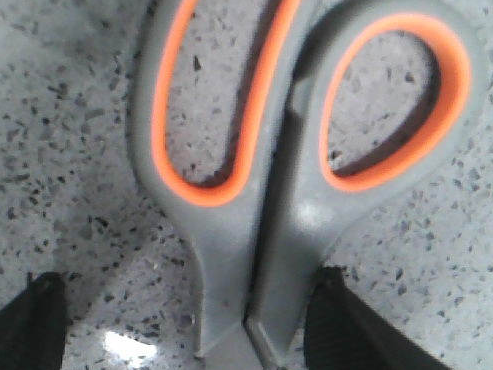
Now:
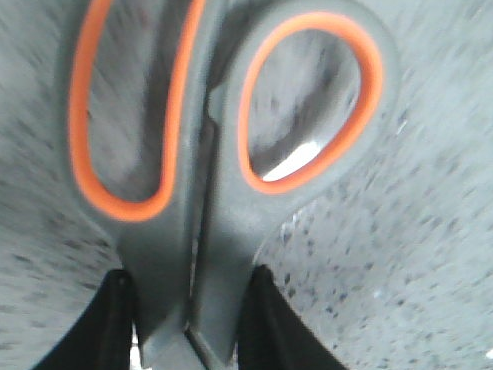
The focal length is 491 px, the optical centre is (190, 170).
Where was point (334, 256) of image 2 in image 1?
[458, 253]
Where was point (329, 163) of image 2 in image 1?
moved
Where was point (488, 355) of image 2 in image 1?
out of view
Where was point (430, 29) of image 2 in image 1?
out of view
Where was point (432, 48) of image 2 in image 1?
out of view
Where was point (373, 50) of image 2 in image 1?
moved
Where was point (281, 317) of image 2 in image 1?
on the gripper
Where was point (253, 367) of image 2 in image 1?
on the gripper
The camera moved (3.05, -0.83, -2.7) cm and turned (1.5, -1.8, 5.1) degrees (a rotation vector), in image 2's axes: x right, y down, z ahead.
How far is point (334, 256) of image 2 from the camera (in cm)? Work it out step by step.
Match in image 1: (458, 253)
Lens distortion: small
Corrected for the turn = (458, 253) rotated by (-1.5, 1.8, -5.1) degrees = (487, 242)
Disparity in x = 487 - 334 = 153 px
Pixels from centre = 487 - 190 = 297 px
Depth = (focal length · move right - pixels from centre · move ahead) / disparity = (491 · 3.05 - 297 · (-2.7)) / 153 = (1497.55 - (-801.9)) / 153 = 2299.45 / 153 = 15.0 cm
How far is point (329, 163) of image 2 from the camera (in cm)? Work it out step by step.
Match in image 1: it moved, so can't triangulate
Depth ≈ 11.4 cm
